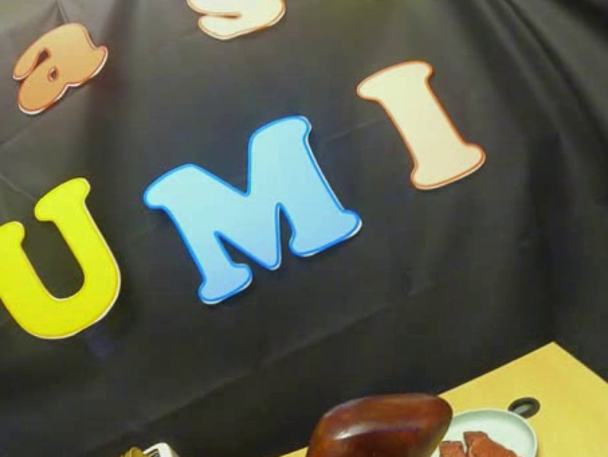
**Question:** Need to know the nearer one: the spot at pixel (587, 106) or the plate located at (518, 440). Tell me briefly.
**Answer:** The plate located at (518, 440), it seems.

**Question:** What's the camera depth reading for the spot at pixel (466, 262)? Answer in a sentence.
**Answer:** The spot at pixel (466, 262) sits about 83.6 centimetres away.

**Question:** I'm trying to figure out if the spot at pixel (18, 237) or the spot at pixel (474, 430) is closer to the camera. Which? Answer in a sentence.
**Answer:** The nearer one is the spot at pixel (474, 430).

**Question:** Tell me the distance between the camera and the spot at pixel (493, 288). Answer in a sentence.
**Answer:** I'd say 82.3 centimetres.

